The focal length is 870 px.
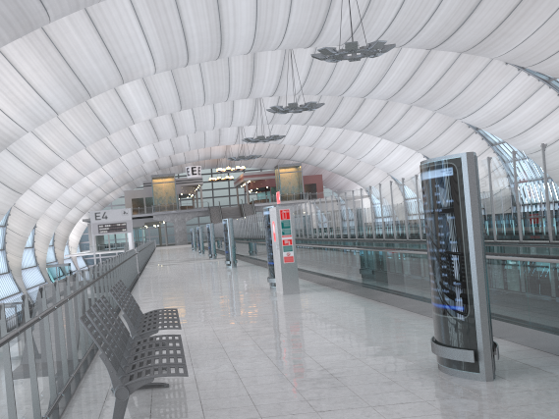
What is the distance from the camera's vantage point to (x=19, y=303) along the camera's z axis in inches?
244

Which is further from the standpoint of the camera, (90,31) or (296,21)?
(296,21)

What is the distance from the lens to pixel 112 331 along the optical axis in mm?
7027

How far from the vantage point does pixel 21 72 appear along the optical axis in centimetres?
4330

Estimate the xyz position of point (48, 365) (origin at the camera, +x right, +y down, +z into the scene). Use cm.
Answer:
(-198, 134, 734)

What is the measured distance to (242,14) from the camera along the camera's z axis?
45.6 meters

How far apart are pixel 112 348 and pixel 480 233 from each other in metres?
3.13

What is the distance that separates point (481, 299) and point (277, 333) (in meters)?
4.72

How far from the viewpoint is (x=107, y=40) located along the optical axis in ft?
145

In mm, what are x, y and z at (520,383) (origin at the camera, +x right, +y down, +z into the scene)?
(1907, 1385, 7058)

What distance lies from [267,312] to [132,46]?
3346 centimetres

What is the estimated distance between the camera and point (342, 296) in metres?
16.3

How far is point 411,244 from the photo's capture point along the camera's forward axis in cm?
1748

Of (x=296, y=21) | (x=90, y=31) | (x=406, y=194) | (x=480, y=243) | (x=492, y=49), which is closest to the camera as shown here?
(x=480, y=243)

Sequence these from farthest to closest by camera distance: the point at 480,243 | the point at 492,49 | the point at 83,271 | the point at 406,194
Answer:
the point at 492,49
the point at 406,194
the point at 83,271
the point at 480,243

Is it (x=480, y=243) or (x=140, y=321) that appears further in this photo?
(x=140, y=321)

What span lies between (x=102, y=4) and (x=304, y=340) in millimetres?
34469

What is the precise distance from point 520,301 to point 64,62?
3846 cm

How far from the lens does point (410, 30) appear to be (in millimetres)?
49887

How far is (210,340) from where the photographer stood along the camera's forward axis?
36.9 ft

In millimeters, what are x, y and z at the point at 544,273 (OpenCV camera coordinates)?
(2545, 618, 8594)

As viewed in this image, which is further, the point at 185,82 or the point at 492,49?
the point at 185,82

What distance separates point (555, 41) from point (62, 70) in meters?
27.1
